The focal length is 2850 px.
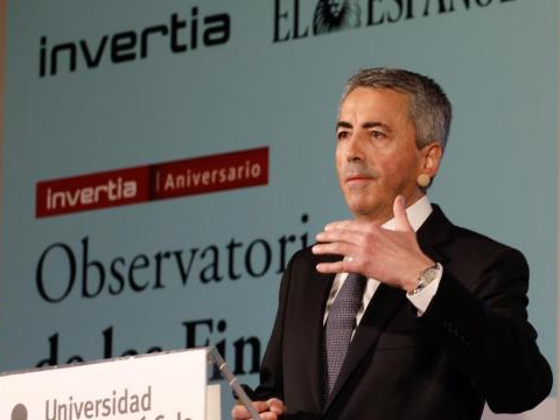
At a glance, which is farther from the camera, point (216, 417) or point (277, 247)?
point (277, 247)

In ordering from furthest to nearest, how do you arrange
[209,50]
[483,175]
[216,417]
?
[209,50] → [483,175] → [216,417]

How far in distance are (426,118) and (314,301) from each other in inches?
17.6

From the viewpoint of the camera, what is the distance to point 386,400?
5.51m

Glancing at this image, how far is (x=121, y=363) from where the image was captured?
5276mm

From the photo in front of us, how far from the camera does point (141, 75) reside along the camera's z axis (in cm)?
1028

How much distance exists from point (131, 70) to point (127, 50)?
8cm

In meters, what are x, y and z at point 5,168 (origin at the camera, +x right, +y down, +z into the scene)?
(-1.04, -0.16, 10.79)

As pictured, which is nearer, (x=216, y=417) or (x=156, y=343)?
(x=216, y=417)

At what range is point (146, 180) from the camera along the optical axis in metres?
10.0

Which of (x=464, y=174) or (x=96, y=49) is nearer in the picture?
(x=464, y=174)

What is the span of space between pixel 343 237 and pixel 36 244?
545 cm

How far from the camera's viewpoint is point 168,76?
33.3 feet

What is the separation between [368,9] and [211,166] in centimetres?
94

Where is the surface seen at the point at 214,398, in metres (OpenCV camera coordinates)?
(-0.12, 0.34, 5.08)

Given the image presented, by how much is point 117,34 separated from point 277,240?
4.78 ft

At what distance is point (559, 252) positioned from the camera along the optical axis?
7.92 metres

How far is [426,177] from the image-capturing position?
234 inches

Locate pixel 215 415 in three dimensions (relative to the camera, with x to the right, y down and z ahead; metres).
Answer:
(-0.12, 0.37, 5.07)

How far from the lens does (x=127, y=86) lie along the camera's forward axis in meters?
10.3

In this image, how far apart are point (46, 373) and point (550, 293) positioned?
2.72m

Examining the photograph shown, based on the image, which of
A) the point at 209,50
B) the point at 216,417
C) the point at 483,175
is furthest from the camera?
the point at 209,50

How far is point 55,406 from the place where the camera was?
537 centimetres
